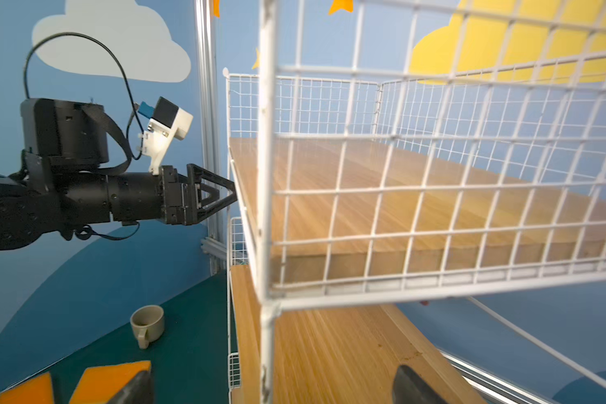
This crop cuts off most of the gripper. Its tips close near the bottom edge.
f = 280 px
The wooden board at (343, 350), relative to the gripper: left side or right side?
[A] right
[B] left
A
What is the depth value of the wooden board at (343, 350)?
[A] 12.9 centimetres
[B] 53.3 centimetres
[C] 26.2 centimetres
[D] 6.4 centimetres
C
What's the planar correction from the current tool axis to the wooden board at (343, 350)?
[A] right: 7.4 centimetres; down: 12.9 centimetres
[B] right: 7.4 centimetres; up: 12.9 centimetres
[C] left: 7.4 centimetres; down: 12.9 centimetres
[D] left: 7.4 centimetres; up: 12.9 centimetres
A
